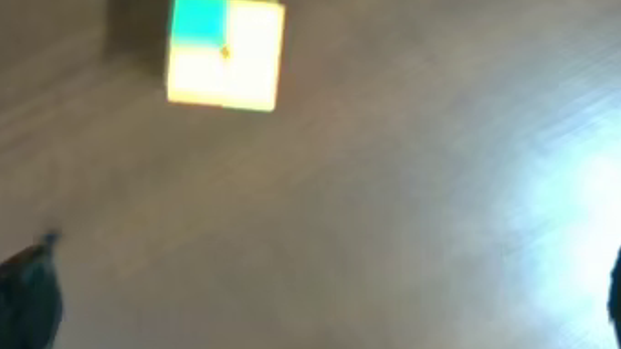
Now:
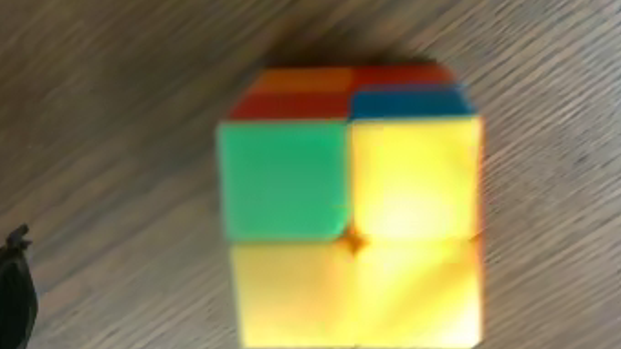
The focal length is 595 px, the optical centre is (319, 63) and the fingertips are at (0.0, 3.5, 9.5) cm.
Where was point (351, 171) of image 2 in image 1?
[228, 20]
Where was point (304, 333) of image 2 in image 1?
[199, 91]
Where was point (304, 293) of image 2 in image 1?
[201, 72]
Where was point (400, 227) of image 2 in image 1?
[245, 49]
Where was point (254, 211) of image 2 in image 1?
[185, 31]
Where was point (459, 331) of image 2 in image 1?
[266, 99]
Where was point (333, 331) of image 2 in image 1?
[212, 91]
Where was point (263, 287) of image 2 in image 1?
[183, 67]
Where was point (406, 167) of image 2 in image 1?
[252, 22]
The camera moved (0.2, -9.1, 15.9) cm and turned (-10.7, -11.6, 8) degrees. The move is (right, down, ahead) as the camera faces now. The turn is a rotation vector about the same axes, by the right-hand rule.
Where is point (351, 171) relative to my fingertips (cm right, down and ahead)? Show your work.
In image 1: (228, 20)
Lens distortion: small
With the camera's turn undone = (228, 20) rotated by (10.7, 11.6, -8) degrees = (335, -88)
Parallax in y = -88 - 171 = -259 px
Pixels from centre = -88 - 63 = -151 px
Depth = (focal length * move down - pixels from centre * move ahead) / parallax = (595 * (-9.1) - (-151) * 15.9) / (-259) = (-5414.5 - (-2400.9)) / (-259) = -3013.6 / (-259) = 11.6 cm
Right of the camera = (x - centre x) * depth / focal length = (351 - 319) * 11.6 / 595 = 0.6 cm
Down from the camera = (y - centre y) * depth / focal length = (171 - 63) * 11.6 / 595 = 2.1 cm
From the fingertips = (right, down, depth) - fingertips = (0.6, 2.1, 11.6) - (0.0, 3.5, 9.5) = (0.6, -1.4, 2.1) cm
Between the fingers? no
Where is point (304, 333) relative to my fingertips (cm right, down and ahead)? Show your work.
In image 1: (199, 91)
Lens distortion: small
With the camera's turn undone = (199, 91) rotated by (10.7, 11.6, -8) degrees = (318, -12)
Parallax in y = -12 - 333 = -345 px
Pixels from centre = -12 - 63 = -75 px
Depth = (focal length * move down - pixels from centre * move ahead) / parallax = (595 * (-9.1) - (-75) * 15.9) / (-345) = (-5414.5 - (-1192.5)) / (-345) = -4222 / (-345) = 12.2 cm
Right of the camera = (x - centre x) * depth / focal length = (304 - 319) * 12.2 / 595 = -0.3 cm
Down from the camera = (y - centre y) * depth / focal length = (333 - 63) * 12.2 / 595 = 5.5 cm
From the fingertips = (right, down, depth) - fingertips = (-0.3, 5.5, 12.2) - (0.0, 3.5, 9.5) = (-0.3, 2.0, 2.7) cm
Between the fingers? no
